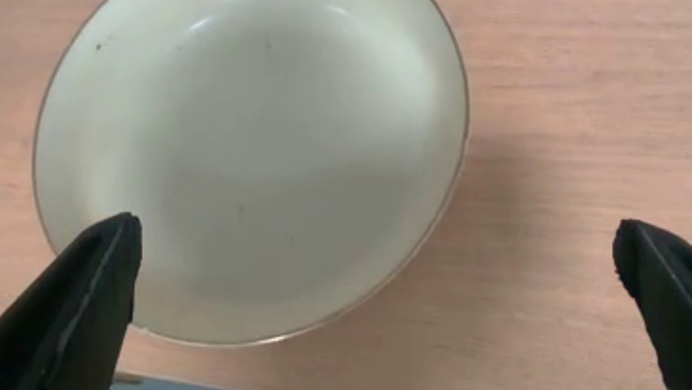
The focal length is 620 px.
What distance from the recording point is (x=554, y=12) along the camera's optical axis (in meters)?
0.233

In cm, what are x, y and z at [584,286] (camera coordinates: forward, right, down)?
(18.8, 7.3, 2.8)

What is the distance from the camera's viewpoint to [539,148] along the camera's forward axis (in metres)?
0.210

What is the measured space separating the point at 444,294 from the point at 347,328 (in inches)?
1.28

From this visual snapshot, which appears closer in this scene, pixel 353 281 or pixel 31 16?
pixel 353 281

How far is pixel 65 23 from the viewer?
0.274 meters

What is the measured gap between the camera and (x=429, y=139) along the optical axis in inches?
8.59

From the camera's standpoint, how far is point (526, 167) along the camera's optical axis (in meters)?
0.208

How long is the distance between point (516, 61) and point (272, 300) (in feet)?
0.397

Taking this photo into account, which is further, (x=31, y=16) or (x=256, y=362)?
(x=31, y=16)

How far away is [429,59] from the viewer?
0.732 ft

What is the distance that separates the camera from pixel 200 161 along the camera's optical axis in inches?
9.10

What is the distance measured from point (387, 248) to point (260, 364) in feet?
0.182

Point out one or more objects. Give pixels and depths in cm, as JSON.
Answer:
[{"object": "dish", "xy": [249, 127], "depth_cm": 23.4}]

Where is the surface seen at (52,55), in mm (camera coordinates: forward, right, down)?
(268, -125, -59)

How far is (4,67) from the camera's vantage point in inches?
10.63

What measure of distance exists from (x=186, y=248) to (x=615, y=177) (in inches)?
5.73
